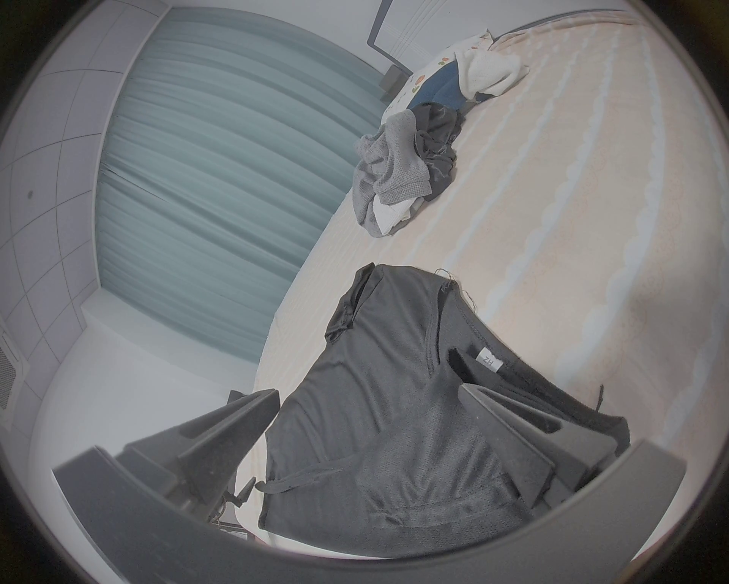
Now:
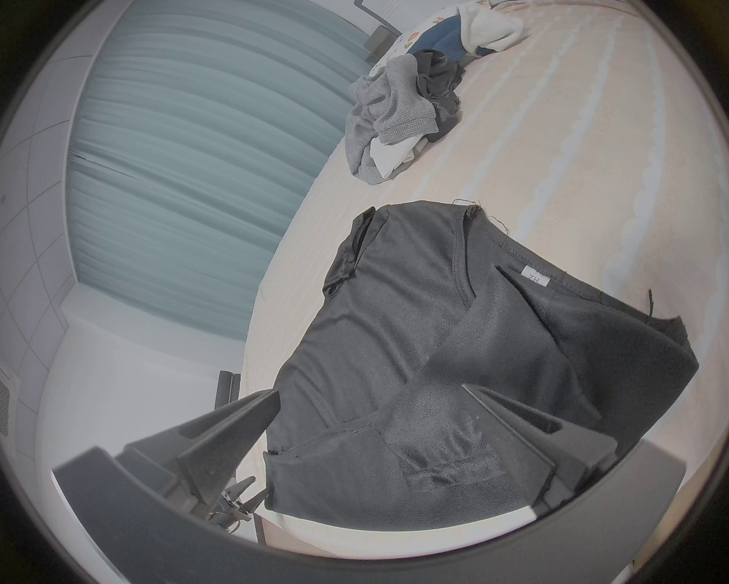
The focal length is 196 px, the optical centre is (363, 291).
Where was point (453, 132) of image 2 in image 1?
[446, 192]
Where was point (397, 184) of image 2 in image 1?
[395, 242]
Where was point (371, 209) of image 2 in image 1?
[371, 265]
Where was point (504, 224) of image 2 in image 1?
[474, 301]
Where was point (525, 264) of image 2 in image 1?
[484, 346]
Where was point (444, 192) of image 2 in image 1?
[430, 258]
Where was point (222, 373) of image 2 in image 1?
[232, 392]
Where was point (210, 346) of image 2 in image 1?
[223, 365]
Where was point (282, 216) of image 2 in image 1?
[301, 247]
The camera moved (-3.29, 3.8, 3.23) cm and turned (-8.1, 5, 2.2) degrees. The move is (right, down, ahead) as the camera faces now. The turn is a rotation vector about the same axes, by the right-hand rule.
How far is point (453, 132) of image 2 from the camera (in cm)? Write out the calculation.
Same point in image 1: (446, 192)
Lens distortion: too large to triangulate
Estimated depth ≈ 22.1 cm
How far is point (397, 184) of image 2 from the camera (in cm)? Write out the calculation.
Same point in image 1: (395, 242)
Lens distortion: too large to triangulate
Estimated depth ≈ 29.3 cm
